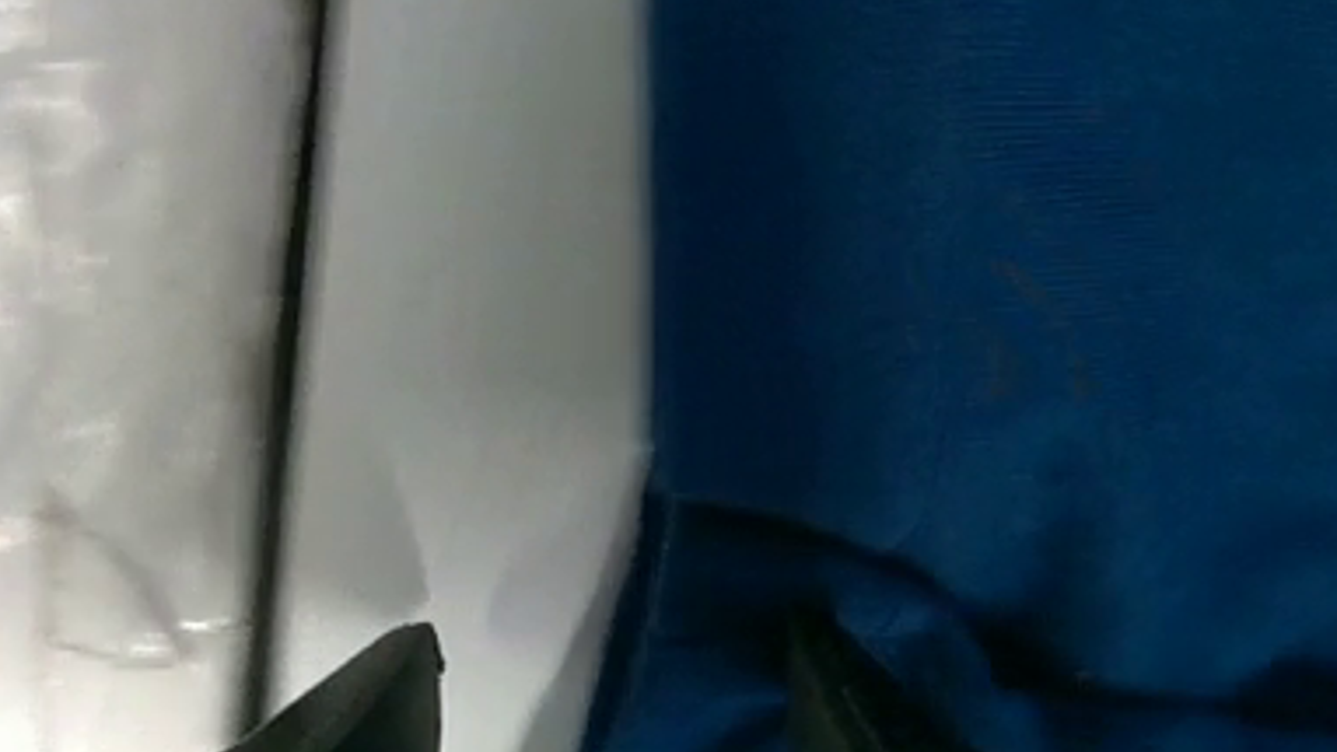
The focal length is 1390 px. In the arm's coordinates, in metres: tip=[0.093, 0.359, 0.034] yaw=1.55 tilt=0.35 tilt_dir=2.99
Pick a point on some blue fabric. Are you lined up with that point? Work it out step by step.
Blue fabric: pixel (1219, 323)
Going straight down, the gripper lands at: (611, 608)
Error right in the picture ≈ 0.062 m
Error up in the picture ≈ 0.035 m
Picture right, in the arm's axes = (cos(yaw), sin(yaw)) = (cos(1.55), sin(1.55)) = (0.021, 1.000)
Picture up, in the arm's axes = (-sin(yaw), cos(yaw)) = (-1.000, 0.021)
Move = error right · picture right + error up · picture up = 0.062 · (0.021, 1.000) + 0.035 · (-1.000, 0.021) = (-0.034, 0.063) m
New position = tip + move = (0.093, 0.359) + (-0.034, 0.063) = (0.059, 0.422) m
Length of the move = √((-0.034)² + 0.063²) = 0.072 m
Lined up (within 0.02 m)? 0.072 ≥ 0.02, so no
